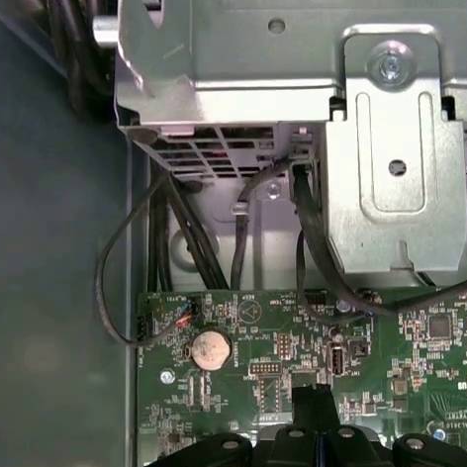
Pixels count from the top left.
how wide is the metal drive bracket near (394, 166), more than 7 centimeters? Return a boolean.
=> False
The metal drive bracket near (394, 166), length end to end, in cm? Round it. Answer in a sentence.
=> Measured along its longest side, the metal drive bracket near (394, 166) is about 9 centimeters.
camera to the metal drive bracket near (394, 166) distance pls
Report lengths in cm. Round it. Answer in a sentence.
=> The distance between the lens and the metal drive bracket near (394, 166) is 14 centimeters.
